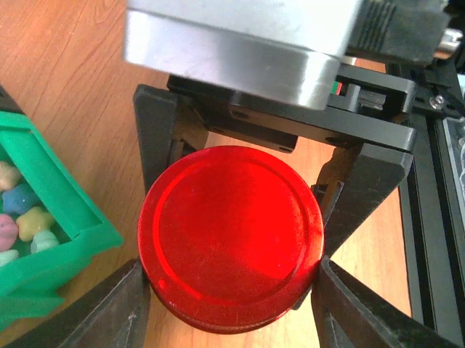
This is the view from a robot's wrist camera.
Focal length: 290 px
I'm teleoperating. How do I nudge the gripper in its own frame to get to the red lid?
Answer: 0.000 meters to the left, 0.018 meters up, 0.004 meters forward
